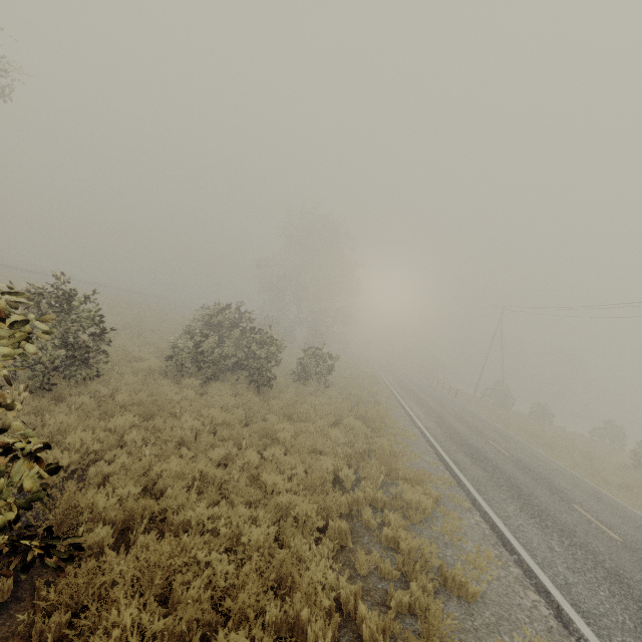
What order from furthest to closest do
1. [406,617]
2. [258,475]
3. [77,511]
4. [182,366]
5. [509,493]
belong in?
[182,366] > [509,493] > [258,475] > [77,511] > [406,617]

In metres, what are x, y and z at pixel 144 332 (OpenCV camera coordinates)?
(-10.60, 0.69, 19.33)

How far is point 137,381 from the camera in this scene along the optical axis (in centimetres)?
1053

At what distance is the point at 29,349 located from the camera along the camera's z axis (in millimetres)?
3338

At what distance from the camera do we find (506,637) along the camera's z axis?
4.66m

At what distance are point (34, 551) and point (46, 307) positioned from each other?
6.64 metres

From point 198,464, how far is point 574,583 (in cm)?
765

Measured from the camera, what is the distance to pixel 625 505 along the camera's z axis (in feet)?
40.3

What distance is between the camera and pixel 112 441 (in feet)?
21.7

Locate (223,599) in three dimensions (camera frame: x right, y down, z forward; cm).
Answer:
(-120, 341, 393)

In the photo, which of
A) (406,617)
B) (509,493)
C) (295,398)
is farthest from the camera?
(295,398)

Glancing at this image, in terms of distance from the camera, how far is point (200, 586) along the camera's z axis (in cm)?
402

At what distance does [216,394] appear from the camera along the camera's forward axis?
11734 mm

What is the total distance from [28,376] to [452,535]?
1046cm

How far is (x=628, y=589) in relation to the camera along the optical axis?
634 centimetres

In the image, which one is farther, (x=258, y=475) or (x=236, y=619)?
(x=258, y=475)

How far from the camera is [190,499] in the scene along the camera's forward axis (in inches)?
207

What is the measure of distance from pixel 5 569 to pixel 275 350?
11633 mm

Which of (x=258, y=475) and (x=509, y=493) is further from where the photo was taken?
(x=509, y=493)

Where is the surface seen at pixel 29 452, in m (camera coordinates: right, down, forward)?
(-2.51, 1.13, 2.76)

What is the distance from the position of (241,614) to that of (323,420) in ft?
27.2
